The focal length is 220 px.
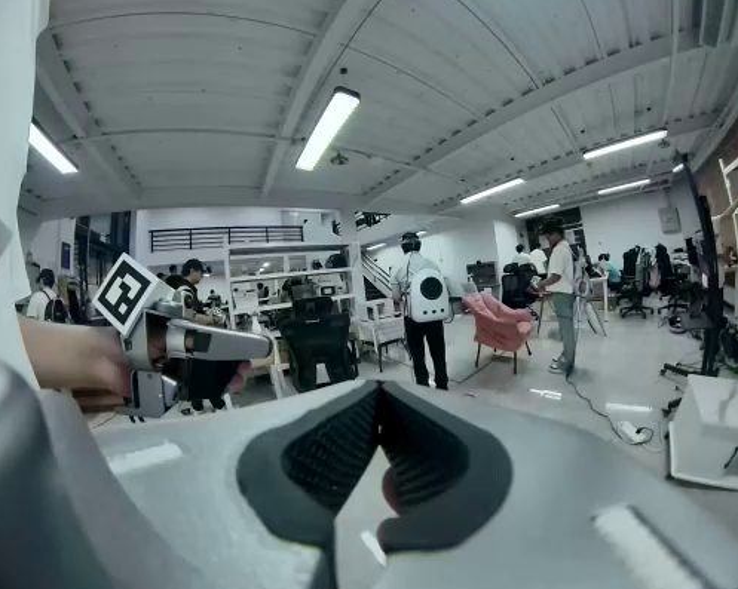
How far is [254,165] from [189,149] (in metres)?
0.874

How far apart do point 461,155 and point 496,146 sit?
0.548 meters

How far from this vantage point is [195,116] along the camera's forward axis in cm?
144.0

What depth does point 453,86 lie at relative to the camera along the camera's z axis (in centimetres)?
152.8

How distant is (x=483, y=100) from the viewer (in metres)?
1.674

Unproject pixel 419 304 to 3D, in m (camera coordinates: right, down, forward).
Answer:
(0.392, 0.084, 1.721)

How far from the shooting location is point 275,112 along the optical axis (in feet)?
5.482

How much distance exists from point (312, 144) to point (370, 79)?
0.795 m

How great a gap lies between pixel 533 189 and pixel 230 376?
6.129 m

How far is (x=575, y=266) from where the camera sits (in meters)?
1.779

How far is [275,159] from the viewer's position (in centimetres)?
220.6

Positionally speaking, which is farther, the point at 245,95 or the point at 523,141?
the point at 523,141

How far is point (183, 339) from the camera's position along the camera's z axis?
0.186 meters

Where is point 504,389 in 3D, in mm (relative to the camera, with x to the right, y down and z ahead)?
(1319, 964, 1948)

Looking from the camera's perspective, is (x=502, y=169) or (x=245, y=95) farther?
(x=502, y=169)

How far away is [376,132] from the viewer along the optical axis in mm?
2261

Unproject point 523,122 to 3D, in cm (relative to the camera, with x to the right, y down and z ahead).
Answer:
(192.8, -211.4, 197.0)

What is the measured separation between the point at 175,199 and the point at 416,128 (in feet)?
11.754

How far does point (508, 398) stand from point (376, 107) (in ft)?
10.173

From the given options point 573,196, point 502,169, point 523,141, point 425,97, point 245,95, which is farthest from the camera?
point 573,196

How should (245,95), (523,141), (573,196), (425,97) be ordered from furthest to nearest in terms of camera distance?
(573,196)
(523,141)
(425,97)
(245,95)

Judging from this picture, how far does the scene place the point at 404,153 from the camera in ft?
9.054

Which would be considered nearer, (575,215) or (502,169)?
(502,169)
